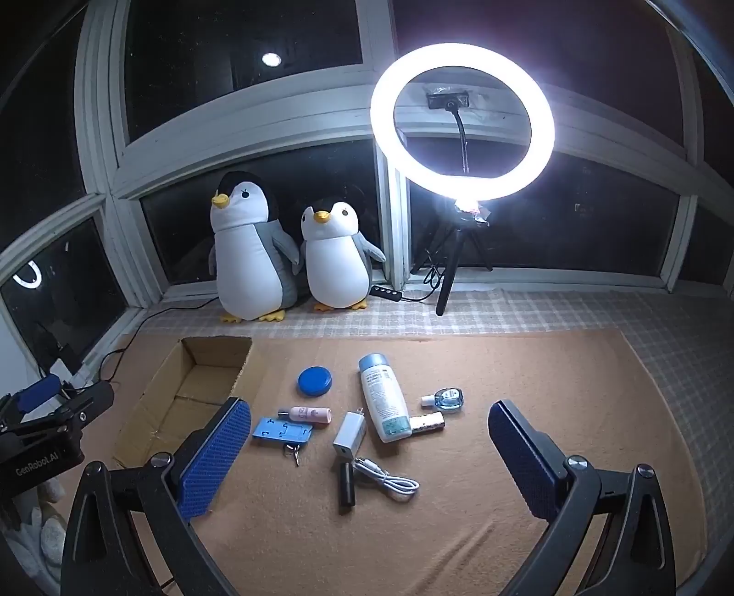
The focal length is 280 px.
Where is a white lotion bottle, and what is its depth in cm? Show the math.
Location: (383, 396)
Edges: (366, 402), (401, 391)
Apparent size = sqrt((401 - 366)**2 + (402 - 391)**2) = 37 px
Real size ~ 4.6 cm
Distance from the camera = focal length * real size / apparent size = 280 * 4.6 / 37 = 34.8 cm
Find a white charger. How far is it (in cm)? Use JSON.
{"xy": [350, 435], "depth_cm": 30.4}
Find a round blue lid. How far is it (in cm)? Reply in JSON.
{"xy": [314, 381], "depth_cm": 40.1}
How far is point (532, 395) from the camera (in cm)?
35.3
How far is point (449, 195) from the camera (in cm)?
42.1
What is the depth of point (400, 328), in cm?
50.4
